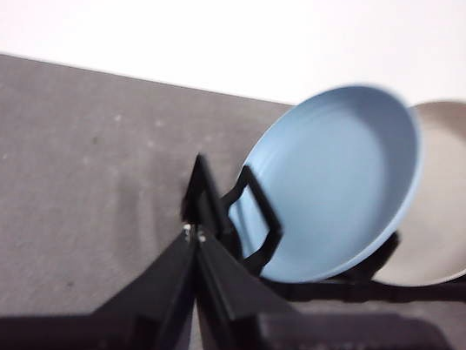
Depth-wise, along the approach, the blue plate at <336, 166> lies in front of the fingers by 0.245 m.
Relative to the end effector, the blue plate at <336, 166> falls on the right.
